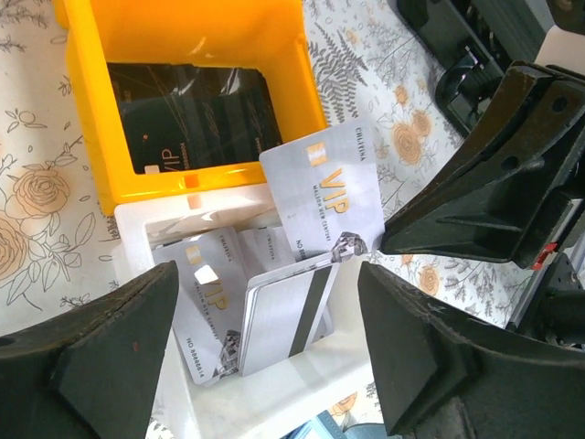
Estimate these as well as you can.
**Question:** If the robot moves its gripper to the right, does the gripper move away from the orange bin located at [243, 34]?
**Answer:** yes

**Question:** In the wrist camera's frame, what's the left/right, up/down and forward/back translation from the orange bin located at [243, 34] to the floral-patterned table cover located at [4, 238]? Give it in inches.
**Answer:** 4.8 inches to the left, 5.4 inches down, 2.4 inches back

